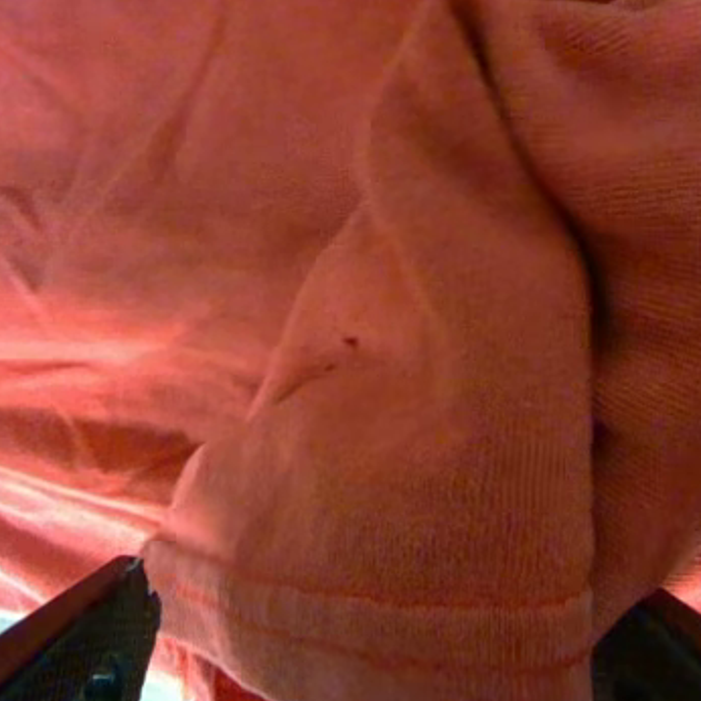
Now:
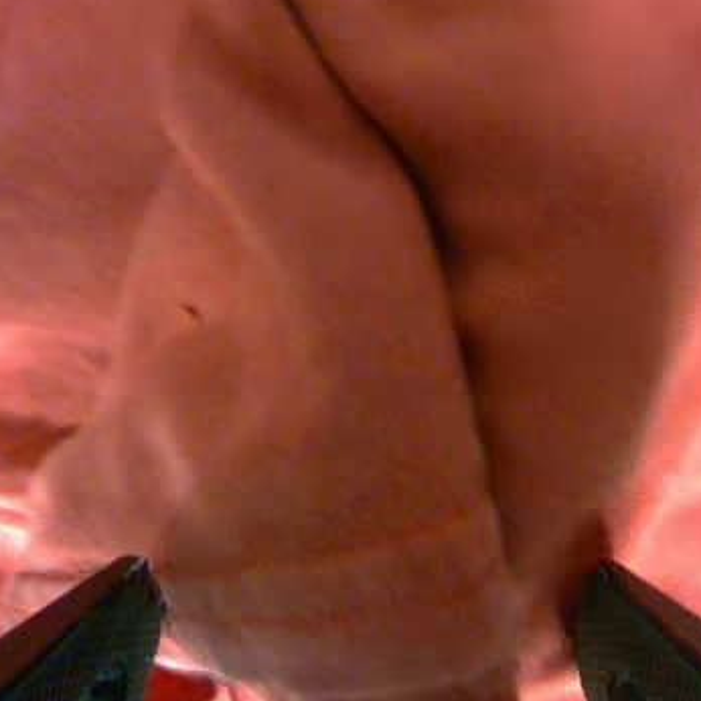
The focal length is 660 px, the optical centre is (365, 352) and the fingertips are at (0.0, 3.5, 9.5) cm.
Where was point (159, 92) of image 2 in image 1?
[356, 142]
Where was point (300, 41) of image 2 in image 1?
[494, 117]
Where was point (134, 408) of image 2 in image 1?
[277, 424]
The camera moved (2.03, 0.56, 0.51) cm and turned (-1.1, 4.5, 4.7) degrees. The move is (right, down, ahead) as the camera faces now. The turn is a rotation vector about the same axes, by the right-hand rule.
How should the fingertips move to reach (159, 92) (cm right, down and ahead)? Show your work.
Match in image 1: (356, 142)
Lens distortion: small
Without the rotation = (356, 142) rotated by (1.1, -4.5, -4.7) degrees = (286, 130)
Disparity in x = 286 - 159 = 127 px
Pixels from centre = 286 - 365 = -79 px
Depth = (focal length · move right - pixels from centre · move ahead) / disparity = (660 · 2.03 - (-79) · 0.51) / 127 = (1339.8 - (-40.29)) / 127 = 1380.09 / 127 = 10.9 cm
Right of the camera = (x - centre x) · depth / focal length = (159 - 365) · 10.9 / 660 = -3.4 cm
Down from the camera = (y - centre y) · depth / focal length = (92 - 352) · 10.9 / 660 = -4.3 cm
From the fingertips = (right, down, depth) - fingertips = (-3.4, -4.3, 10.9) - (0.0, 3.5, 9.5) = (-3.4, -7.8, 1.4) cm
If I closed now, would that point be between the fingertips? no
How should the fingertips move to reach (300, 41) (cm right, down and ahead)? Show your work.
Match in image 1: (494, 117)
Lens distortion: small
Without the rotation = (494, 117) rotated by (1.1, -4.5, -4.7) degrees = (422, 98)
Disparity in x = 422 - 300 = 122 px
Pixels from centre = 422 - 365 = 57 px
Depth = (focal length · move right - pixels from centre · move ahead) / disparity = (660 · 2.03 - 57 · 0.51) / 122 = (1339.8 - 29.07) / 122 = 1310.73 / 122 = 10.7 cm
Right of the camera = (x - centre x) · depth / focal length = (300 - 365) · 10.7 / 660 = -1.1 cm
Down from the camera = (y - centre y) · depth / focal length = (41 - 352) · 10.7 / 660 = -5.0 cm
From the fingertips = (right, down, depth) - fingertips = (-1.1, -5.0, 10.7) - (0.0, 3.5, 9.5) = (-1.1, -8.5, 1.2) cm
If I closed now, would that point be between the fingertips? no
